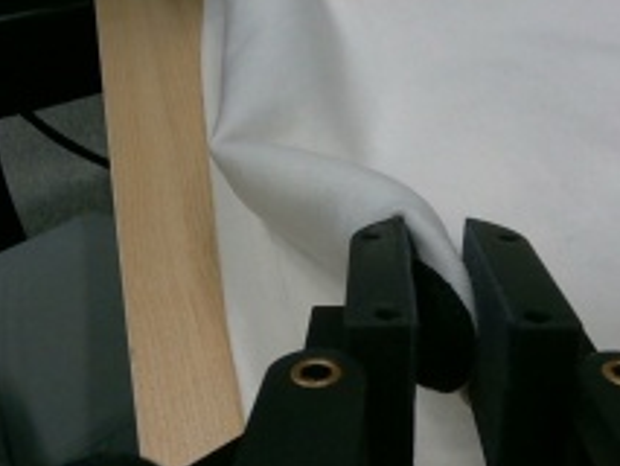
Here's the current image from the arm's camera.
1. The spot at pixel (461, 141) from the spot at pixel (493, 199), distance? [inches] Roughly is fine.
I'd say 1 in.
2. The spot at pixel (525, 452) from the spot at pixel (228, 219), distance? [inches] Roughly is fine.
I'd say 6 in.
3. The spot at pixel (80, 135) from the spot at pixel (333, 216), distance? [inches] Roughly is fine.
I'd say 57 in.
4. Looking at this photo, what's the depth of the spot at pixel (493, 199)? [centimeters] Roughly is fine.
I'd say 18 cm.
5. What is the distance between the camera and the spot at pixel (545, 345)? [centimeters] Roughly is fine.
I'd say 7 cm.
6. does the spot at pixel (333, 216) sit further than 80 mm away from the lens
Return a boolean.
True
